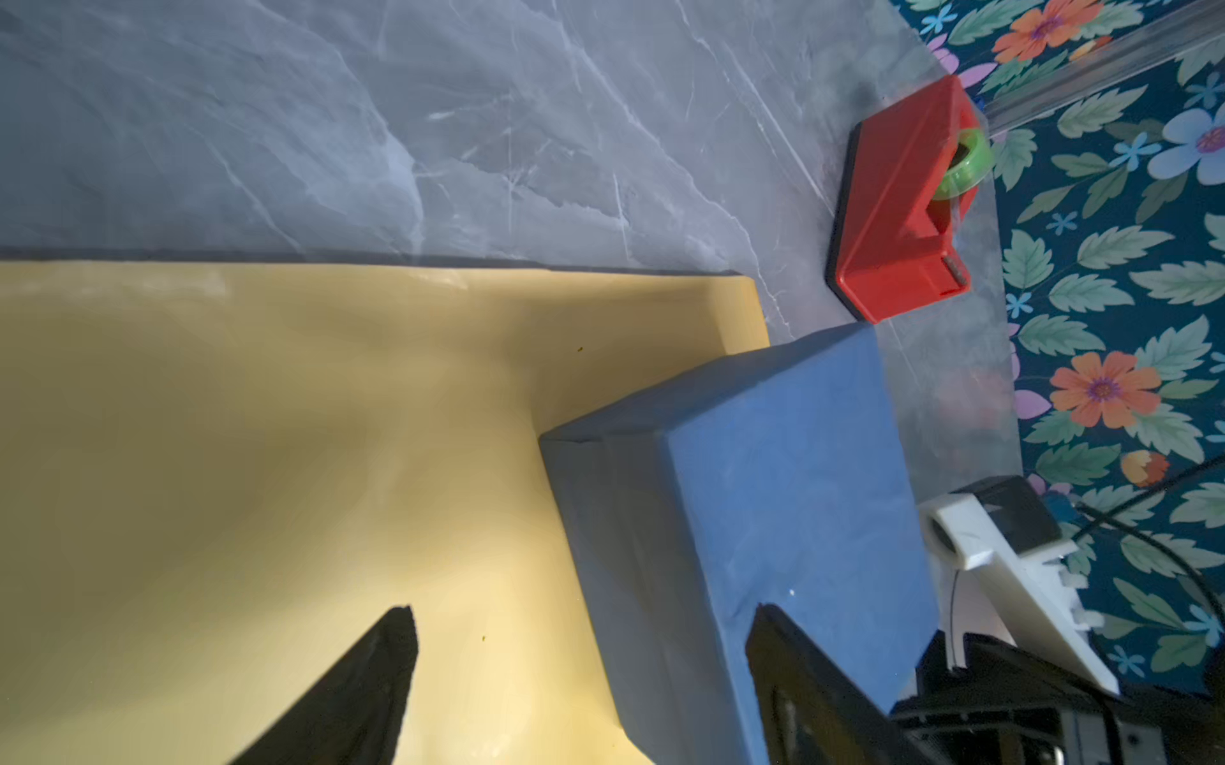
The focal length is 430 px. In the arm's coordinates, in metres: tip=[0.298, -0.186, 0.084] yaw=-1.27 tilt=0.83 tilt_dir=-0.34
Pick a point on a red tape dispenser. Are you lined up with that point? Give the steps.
Red tape dispenser: pixel (920, 152)
Spot straight below the gripper: (474, 568)
Gap right in the picture ≈ 0.280 m
Gap up in the picture ≈ 0.230 m
Picture right, in the arm's axes = (cos(yaw), sin(yaw)) = (cos(-1.27), sin(-1.27)) = (0.296, -0.955)
Picture up, in the arm's axes = (-sin(yaw), cos(yaw)) = (0.955, 0.296)
Move = gap right · picture right + gap up · picture up = 0.280 · (0.296, -0.955) + 0.230 · (0.955, 0.296) = (0.303, -0.199) m
New position = tip + move = (0.298, -0.186) + (0.303, -0.199) = (0.601, -0.385) m
Distance to move = √(0.303² + (-0.199)²) = 0.363 m
Lined up (within 0.02 m)? 0.363 ≥ 0.02, so no
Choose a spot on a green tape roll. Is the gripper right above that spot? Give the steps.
Green tape roll: pixel (972, 166)
Spot straight below the gripper: (474, 568)
Gap right in the picture ≈ 0.301 m
Gap up in the picture ≈ 0.217 m
Picture right, in the arm's axes = (cos(yaw), sin(yaw)) = (cos(-1.27), sin(-1.27)) = (0.296, -0.955)
Picture up, in the arm's axes = (-sin(yaw), cos(yaw)) = (0.955, 0.296)
Move = gap right · picture right + gap up · picture up = 0.301 · (0.296, -0.955) + 0.217 · (0.955, 0.296) = (0.296, -0.223) m
New position = tip + move = (0.298, -0.186) + (0.296, -0.223) = (0.594, -0.409) m
Distance to move = √(0.296² + (-0.223)²) = 0.371 m
Lined up (within 0.02 m)? 0.371 ≥ 0.02, so no
